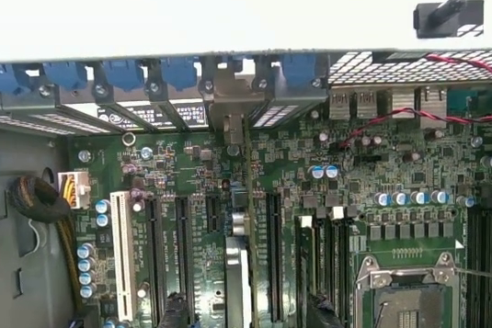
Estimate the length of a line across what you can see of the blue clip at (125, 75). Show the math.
Real size ≈ 1.2 cm
Opposite edges: (106, 75), (143, 75)
Apparent size = 143 − 106 = 37 px
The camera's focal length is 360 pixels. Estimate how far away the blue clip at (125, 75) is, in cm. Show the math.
Depth = focal length × real size ÷ apparent size = 360 × 1.2 ÷ 37 = 11.7 cm
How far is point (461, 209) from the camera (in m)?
0.255
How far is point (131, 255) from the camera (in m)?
0.244
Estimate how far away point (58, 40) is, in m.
0.094
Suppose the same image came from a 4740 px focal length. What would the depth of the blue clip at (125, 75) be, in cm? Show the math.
Depth = focal length × real size ÷ apparent size = 4740 × 1.2 ÷ 37 = 153.7 cm
